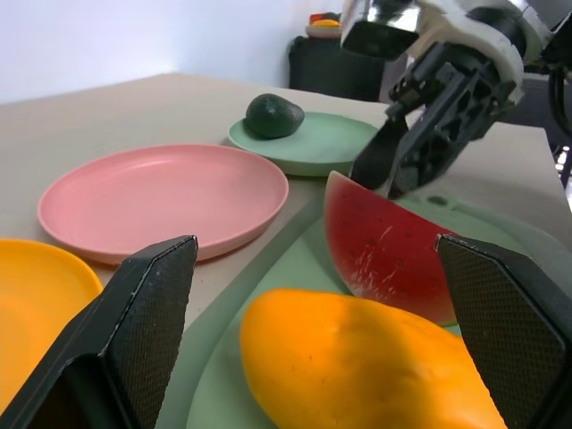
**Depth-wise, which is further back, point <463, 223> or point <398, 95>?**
point <463, 223>

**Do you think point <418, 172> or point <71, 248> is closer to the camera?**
point <418, 172>

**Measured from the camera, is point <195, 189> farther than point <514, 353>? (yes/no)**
yes

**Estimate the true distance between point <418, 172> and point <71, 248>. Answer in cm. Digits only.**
21.0

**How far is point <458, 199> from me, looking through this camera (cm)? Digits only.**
32.6

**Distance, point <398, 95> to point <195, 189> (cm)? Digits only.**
19.1

